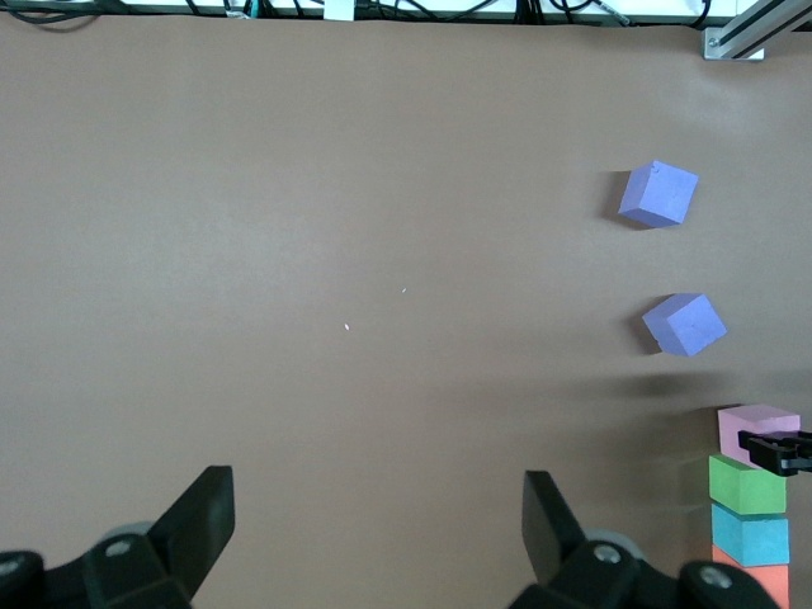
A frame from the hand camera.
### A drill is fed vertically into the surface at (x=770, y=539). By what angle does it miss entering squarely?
Approx. 1°

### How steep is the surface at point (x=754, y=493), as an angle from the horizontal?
Approx. 1°

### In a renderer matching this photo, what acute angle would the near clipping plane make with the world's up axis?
Approx. 88°

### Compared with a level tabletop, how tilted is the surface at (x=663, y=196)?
Approx. 1°

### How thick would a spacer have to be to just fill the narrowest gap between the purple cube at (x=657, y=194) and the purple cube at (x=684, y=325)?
Approx. 8.7 centimeters

